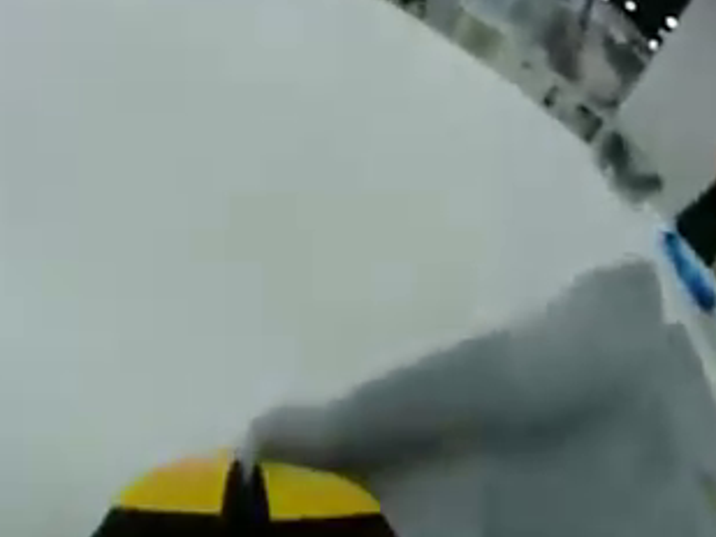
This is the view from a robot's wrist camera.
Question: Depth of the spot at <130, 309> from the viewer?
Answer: roughly 17 cm

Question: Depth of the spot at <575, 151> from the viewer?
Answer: roughly 98 cm

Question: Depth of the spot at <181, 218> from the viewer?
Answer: roughly 22 cm

